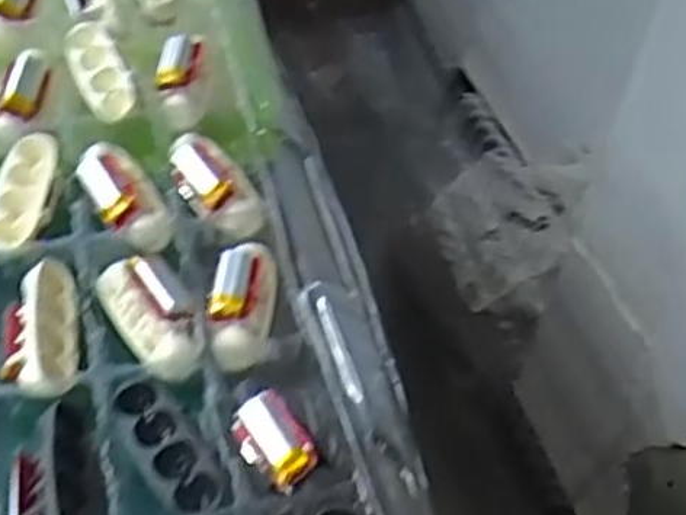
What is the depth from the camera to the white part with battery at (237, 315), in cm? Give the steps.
Edges: (249, 242), (232, 372)
Real size across the view ≈ 5.7 cm
Size in pixels = √((249 − 232)² + (372 − 242)²) = 131 px
Focal length ≈ 890 px
Distance = focal length × real size / size in pixels = 890 × 5.7 / 131 = 38.7 cm
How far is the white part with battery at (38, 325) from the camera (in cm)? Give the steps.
Edges: (62, 262), (31, 395)
Real size across the view ≈ 5.7 cm
Size in pixels = √((62 − 31)² + (395 − 262)²) = 137 px
Distance = focal length × real size / size in pixels = 890 × 5.7 / 137 = 37.0 cm
